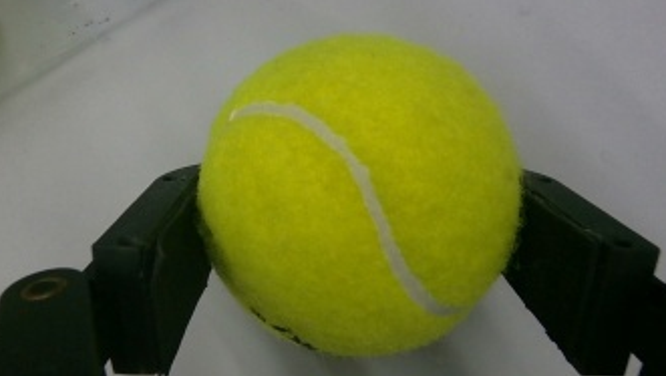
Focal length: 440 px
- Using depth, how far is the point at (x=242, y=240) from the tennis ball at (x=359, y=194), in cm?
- 2.1 cm
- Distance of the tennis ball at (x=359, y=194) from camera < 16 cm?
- yes
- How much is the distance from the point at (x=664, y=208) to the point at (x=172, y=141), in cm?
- 14.8 cm
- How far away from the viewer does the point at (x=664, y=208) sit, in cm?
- 13.0 cm
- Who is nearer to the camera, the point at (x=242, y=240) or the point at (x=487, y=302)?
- the point at (x=242, y=240)
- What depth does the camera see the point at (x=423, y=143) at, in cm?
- 6.8 cm
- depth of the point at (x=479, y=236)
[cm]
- 7.3 cm
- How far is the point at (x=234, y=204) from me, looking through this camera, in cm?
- 7.2 cm
